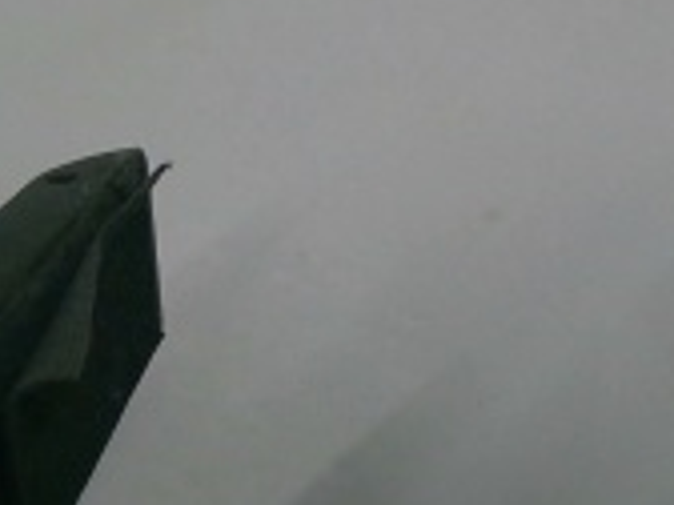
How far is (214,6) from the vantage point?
186mm

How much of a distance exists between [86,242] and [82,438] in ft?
0.058

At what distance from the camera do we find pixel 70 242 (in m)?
0.081

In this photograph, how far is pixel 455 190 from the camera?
15.7 cm

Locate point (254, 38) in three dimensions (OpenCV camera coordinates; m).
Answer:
(-0.017, -0.045, 0.180)

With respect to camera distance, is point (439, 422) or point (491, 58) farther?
point (491, 58)

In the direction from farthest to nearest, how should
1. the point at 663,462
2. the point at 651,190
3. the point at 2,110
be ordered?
the point at 2,110 > the point at 651,190 > the point at 663,462

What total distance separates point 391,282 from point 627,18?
79mm

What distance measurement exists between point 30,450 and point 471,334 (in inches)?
3.27

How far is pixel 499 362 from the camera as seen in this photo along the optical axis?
0.139 metres

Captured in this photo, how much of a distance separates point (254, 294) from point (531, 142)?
0.192 feet

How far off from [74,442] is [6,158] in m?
0.103

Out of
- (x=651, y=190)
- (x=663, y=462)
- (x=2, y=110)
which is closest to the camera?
(x=663, y=462)

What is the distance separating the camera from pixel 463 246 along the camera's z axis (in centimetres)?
15.1

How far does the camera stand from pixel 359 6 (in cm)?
18.2

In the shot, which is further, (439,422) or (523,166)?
(523,166)

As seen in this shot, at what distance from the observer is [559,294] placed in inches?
5.69

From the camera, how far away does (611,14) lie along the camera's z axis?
176 mm

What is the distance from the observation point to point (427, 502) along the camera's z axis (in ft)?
0.425

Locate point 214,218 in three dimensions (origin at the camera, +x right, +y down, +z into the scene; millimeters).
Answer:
(-22, -6, 158)

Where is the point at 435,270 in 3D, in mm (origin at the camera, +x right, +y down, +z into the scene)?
(17, 3, 149)

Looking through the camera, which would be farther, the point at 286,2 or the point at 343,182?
the point at 286,2

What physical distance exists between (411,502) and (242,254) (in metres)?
0.051
